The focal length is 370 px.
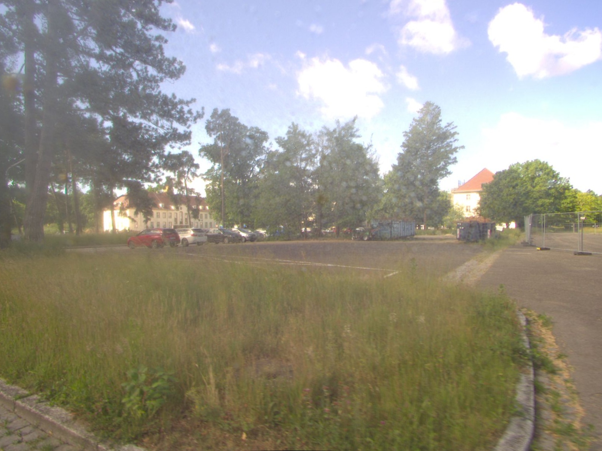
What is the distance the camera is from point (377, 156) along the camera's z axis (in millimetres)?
33461

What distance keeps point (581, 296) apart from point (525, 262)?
734cm

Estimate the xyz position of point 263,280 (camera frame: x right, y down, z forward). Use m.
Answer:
(-0.68, 0.96, 6.67)

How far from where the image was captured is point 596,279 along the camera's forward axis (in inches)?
411

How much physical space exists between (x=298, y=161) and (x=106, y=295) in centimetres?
2833

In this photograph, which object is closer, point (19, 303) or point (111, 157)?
point (19, 303)

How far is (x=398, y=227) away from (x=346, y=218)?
4805mm

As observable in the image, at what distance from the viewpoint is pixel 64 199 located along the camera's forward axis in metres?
78.4

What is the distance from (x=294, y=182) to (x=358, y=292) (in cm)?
3302

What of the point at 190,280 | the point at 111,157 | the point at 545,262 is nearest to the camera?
the point at 190,280

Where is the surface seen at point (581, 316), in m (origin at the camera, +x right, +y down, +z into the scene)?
(4.71, 1.47, 6.30)

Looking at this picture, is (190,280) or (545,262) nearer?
(190,280)

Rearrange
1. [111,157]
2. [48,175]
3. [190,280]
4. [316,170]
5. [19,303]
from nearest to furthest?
[19,303], [190,280], [48,175], [111,157], [316,170]

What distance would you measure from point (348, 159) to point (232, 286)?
27557mm

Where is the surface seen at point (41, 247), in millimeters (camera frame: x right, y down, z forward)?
(-10228, 816, 14269)

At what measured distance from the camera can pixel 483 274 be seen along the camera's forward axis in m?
11.7

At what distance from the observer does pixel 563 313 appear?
655 centimetres

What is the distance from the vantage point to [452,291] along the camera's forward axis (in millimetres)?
6466

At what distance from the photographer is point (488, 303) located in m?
5.98

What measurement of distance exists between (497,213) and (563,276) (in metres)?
63.9

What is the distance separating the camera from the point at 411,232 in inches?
1438

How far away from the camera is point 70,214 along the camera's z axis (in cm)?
6677
